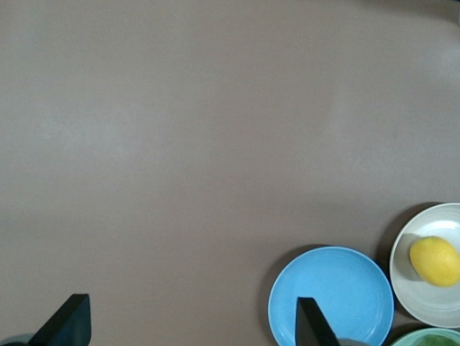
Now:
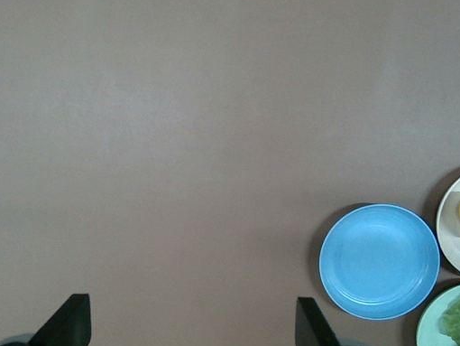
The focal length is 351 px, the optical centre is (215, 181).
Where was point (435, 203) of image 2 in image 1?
[388, 245]
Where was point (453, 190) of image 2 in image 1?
[405, 231]
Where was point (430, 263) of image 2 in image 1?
[384, 308]
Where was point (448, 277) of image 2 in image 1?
[404, 322]
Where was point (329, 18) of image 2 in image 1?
[278, 52]
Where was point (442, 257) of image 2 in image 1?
[396, 301]
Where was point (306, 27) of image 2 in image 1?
[254, 60]
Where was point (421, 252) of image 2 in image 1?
[375, 296]
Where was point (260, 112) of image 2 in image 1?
[206, 147]
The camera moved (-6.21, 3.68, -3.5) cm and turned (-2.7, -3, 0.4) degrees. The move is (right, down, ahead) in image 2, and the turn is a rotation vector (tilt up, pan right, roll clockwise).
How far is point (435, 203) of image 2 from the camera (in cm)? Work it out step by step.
In image 1: (388, 245)
Lens distortion: small
Without the rotation = (388, 245) rotated by (2.7, 3, -0.4) degrees = (410, 228)
Shift in x = 410 - 435 = -25 px
Pixels from centre = 410 - 215 = 195 px
Depth = (focal length * move right - pixels from centre * move ahead) / shift = (351 * (-6.21) - 195 * (-3.5)) / (-25) = (-2179.71 - (-682.5)) / (-25) = -1497.21 / (-25) = 59.9 cm
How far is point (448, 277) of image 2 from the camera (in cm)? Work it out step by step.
In image 1: (404, 322)
Lens distortion: small
Without the rotation = (404, 322) rotated by (2.7, 3, -0.4) degrees = (426, 306)
Shift in y = 306 - 277 = 29 px
Pixels from centre = 306 - 181 = 125 px
Depth = (focal length * move down - pixels from centre * move ahead) / shift = (351 * 3.68 - 125 * (-3.5)) / 29 = (1291.68 - (-437.5)) / 29 = 1729.18 / 29 = 59.6 cm
